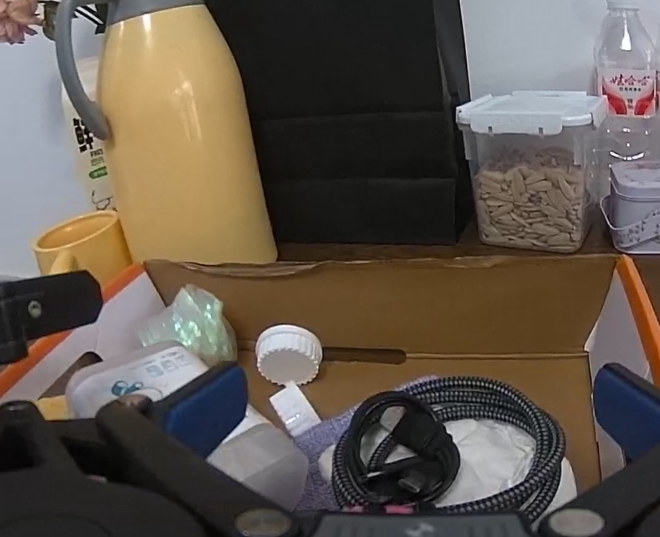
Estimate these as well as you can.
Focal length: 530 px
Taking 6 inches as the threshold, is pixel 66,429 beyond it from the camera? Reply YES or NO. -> NO
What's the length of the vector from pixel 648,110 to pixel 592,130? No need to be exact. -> 4 inches
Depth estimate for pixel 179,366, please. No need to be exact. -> 8 inches
